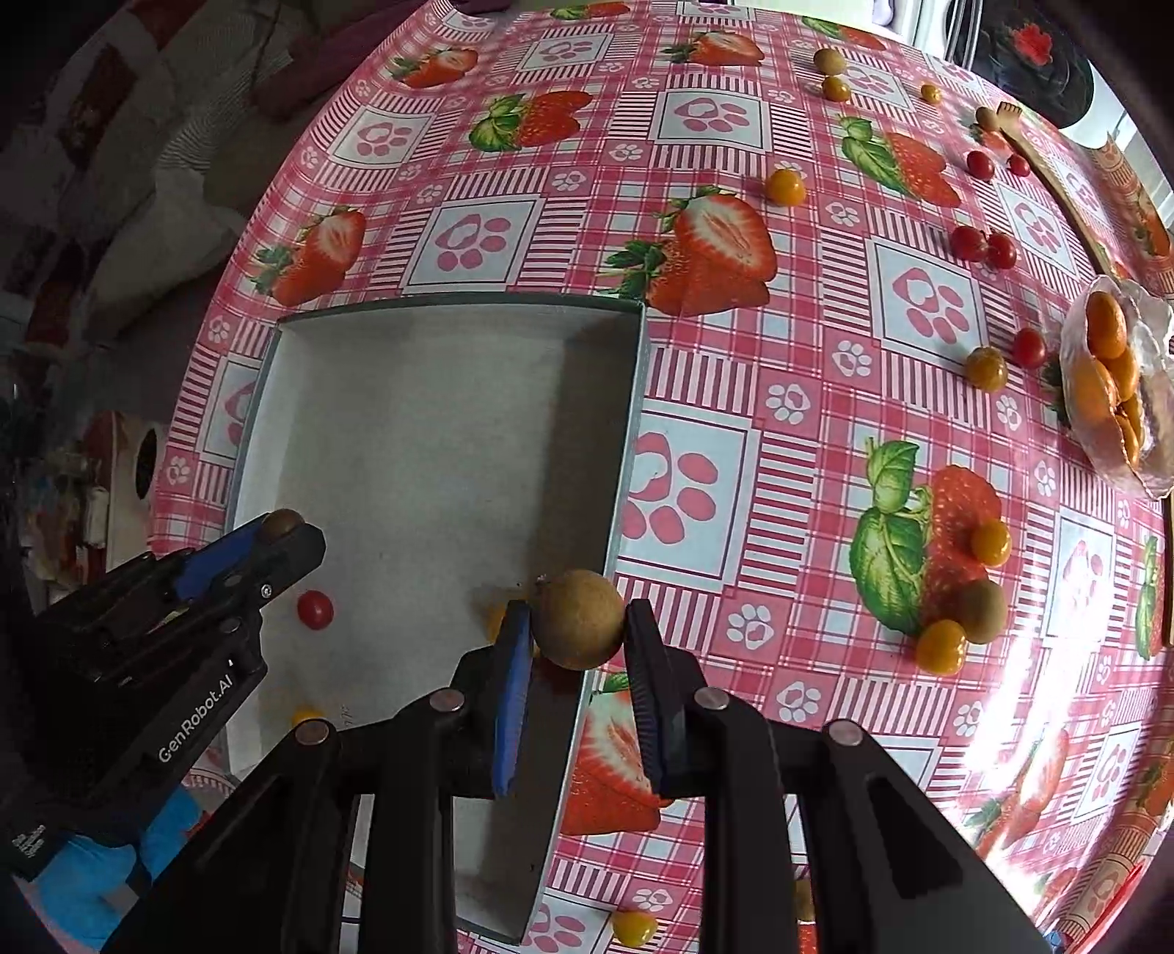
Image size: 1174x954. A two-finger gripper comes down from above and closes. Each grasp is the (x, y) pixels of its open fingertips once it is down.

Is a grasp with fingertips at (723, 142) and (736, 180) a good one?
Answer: No

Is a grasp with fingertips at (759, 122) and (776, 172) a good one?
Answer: No

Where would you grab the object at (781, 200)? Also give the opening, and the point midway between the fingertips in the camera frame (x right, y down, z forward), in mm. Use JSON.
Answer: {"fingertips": [[756, 202], [809, 188]], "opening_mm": 36, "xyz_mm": [110, -162, 181]}

